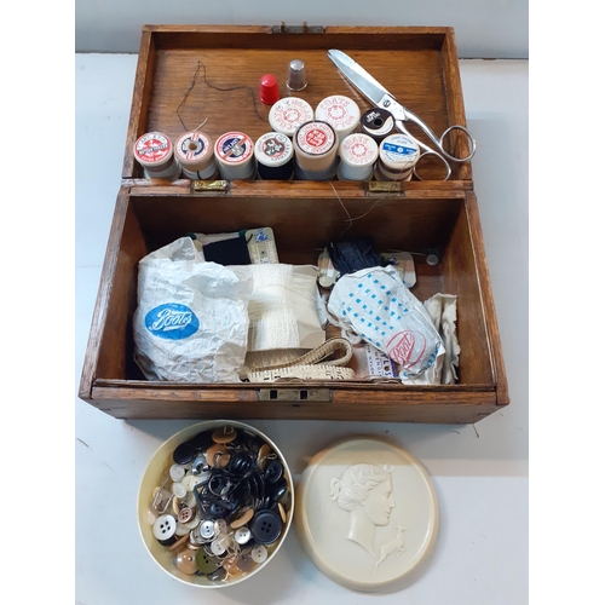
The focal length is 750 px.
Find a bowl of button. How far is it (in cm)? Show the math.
Pixel: (215, 503)
Opposite edges: (186, 583), (243, 424)
Span in the image = √((243 − 186)² + (583 − 424)²) = 169 px
Actual span ≈ 11.3 cm
Depth = focal length × actual span / span in the image = 750 × 11.3 / 169 = 50.1 cm
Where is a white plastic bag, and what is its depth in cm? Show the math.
Pixel: (190, 316)
Opposite edges: (178, 240), (201, 381)
Span in the image = √((201 − 178)² + (381 − 240)²) = 143 px
Actual span ≈ 9.9 cm
Depth = focal length × actual span / span in the image = 750 × 9.9 / 143 = 51.9 cm
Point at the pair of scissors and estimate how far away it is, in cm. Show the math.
Pixel: (399, 111)
Opposite edges: (328, 53), (462, 162)
Span in the image = √((462 − 328)² + (162 − 53)²) = 173 px
Actual span ≈ 13.4 cm
Depth = focal length × actual span / span in the image = 750 × 13.4 / 173 = 58.1 cm
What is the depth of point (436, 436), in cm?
55.2
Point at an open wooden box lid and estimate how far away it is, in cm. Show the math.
Pixel: (253, 52)
Opposite edges: (134, 84), (459, 86)
Span in the image = √((459 − 134)² + (86 − 84)²) = 325 px
Actual span ≈ 25.7 cm
Depth = focal length × actual span / span in the image = 750 × 25.7 / 325 = 59.3 cm
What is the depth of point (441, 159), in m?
0.563
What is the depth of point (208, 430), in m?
0.522
